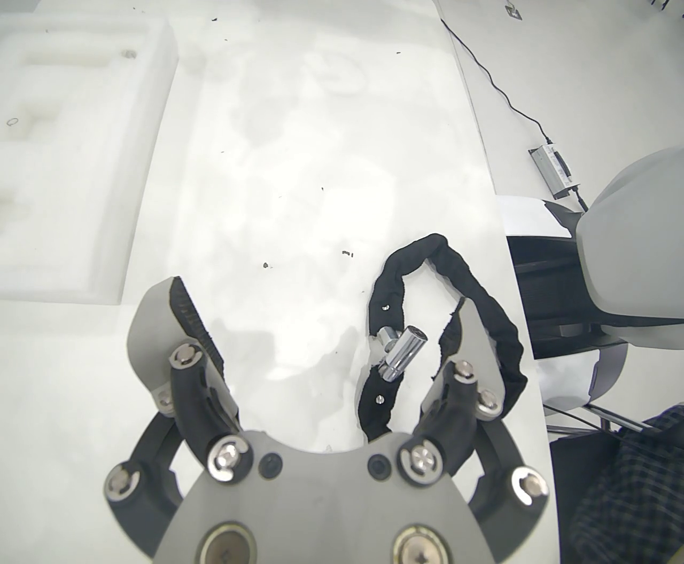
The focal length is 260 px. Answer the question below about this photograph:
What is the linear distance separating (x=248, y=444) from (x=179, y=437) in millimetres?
39

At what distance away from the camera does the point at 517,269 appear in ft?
2.224

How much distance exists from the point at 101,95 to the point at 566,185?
168.0 centimetres

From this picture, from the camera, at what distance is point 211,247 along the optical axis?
0.240 meters

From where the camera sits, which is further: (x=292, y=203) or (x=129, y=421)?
(x=292, y=203)

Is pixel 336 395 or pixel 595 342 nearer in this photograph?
pixel 336 395

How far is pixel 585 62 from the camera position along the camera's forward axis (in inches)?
65.90

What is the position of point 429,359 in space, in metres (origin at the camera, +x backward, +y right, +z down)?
(-0.255, 0.103, 0.074)

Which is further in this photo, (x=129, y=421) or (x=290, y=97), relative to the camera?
(x=290, y=97)

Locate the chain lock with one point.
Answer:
(482,316)

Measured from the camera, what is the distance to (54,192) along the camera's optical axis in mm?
193

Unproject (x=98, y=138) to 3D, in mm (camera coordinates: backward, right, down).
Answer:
(-209, -201, -130)

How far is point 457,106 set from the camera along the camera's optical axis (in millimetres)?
354

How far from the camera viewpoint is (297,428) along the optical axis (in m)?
0.217

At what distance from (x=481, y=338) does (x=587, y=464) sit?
590 millimetres

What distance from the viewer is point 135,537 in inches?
2.13

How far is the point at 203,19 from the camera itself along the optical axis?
30.2 centimetres

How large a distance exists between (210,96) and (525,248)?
783 millimetres
